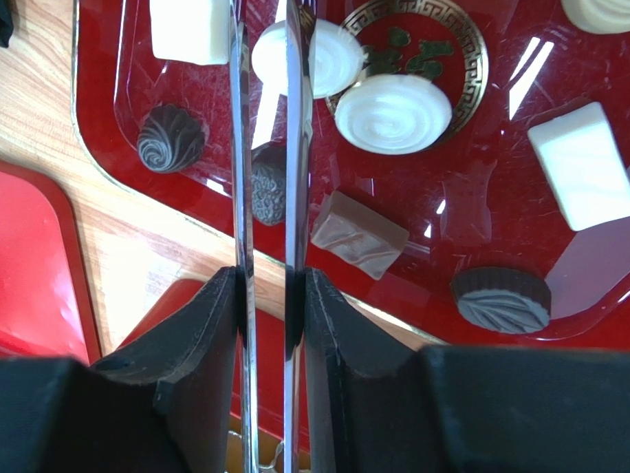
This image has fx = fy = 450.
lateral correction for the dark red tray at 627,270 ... Right by 13.2 centimeters.
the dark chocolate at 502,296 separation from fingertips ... 9.1 centimeters.
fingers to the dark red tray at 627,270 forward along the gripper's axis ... 0.7 centimeters.
